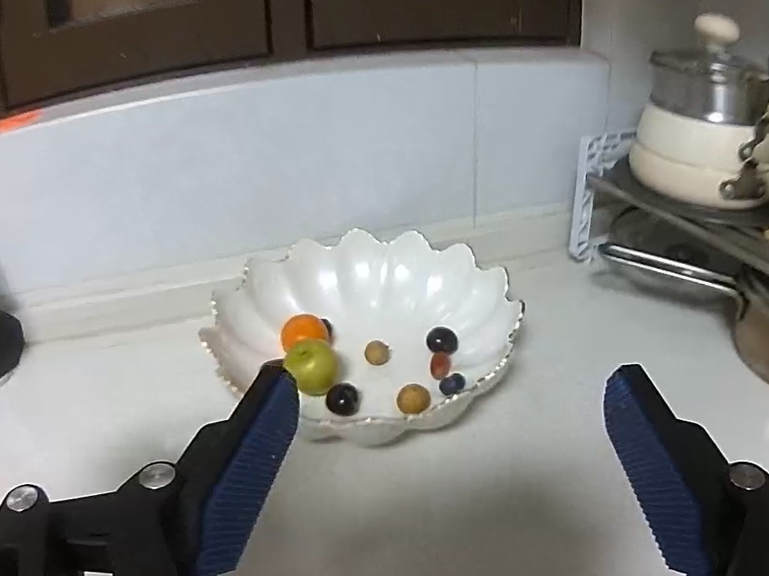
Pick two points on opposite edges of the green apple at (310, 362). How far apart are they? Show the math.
Physical span ≈ 4.8 cm
Edges: (297, 342), (329, 389)
Span in the image = √((329 - 297)² + (389 - 342)²) = 57 px
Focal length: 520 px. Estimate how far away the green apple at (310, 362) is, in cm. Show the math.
Depth = focal length · physical span / span in the image = 520 · 4.8 / 57 = 43.8 cm
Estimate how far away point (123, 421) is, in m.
0.377
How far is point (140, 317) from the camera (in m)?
0.505
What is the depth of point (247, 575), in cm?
26.6
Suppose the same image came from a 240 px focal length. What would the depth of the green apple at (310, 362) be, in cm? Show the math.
Depth = focal length · physical span / span in the image = 240 · 4.8 / 57 = 20.2 cm
